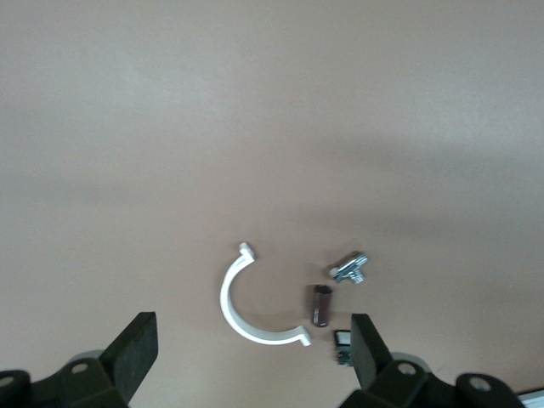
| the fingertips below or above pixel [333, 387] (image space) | above |
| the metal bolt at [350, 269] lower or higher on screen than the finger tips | higher |
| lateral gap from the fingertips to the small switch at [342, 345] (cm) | 11.8 to the right |
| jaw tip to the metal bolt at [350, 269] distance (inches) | 14.4 |
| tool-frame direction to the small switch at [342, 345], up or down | down |
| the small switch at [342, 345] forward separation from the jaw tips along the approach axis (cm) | 35.0 |
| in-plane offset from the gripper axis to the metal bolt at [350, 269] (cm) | 12.7 to the right, then 6.2 down |
